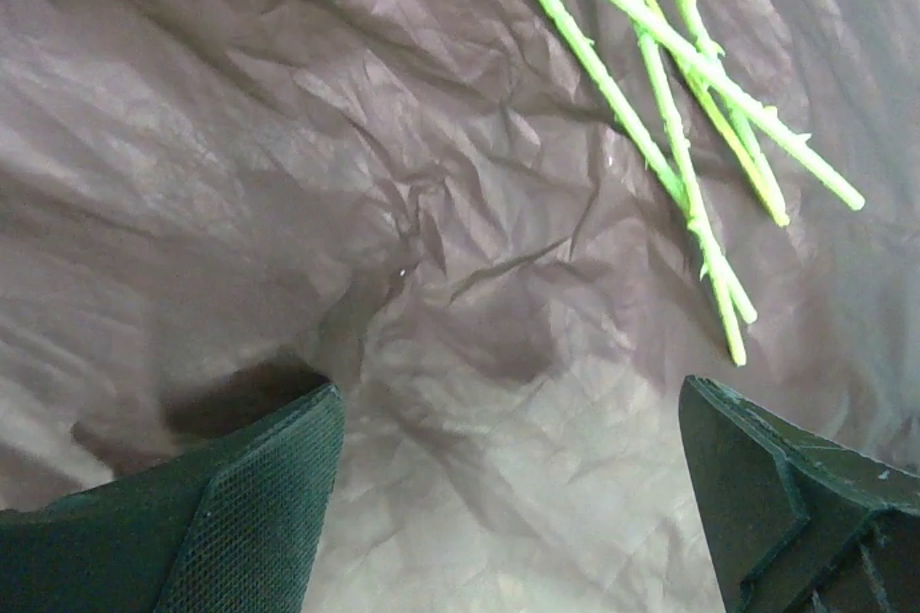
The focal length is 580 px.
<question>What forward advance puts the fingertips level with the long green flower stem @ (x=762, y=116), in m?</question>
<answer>Something like 0.09 m.</answer>
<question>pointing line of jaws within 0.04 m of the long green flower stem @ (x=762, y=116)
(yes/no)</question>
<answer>No.</answer>
